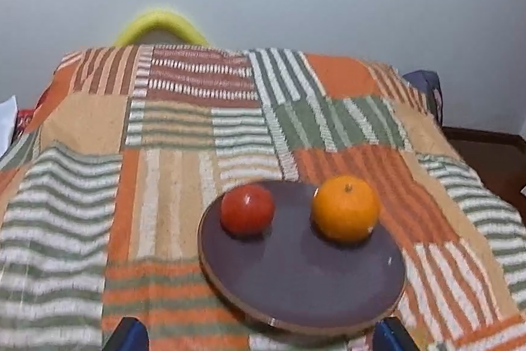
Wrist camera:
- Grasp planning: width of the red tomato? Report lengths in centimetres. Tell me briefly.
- From the image, the width of the red tomato is estimated at 5 cm.
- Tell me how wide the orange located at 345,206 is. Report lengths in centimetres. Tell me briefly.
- A grasp on the orange located at 345,206 requires a jaw opening of about 7 cm.
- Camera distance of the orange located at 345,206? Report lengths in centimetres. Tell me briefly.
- The orange located at 345,206 has a depth from the camera of 34 cm.
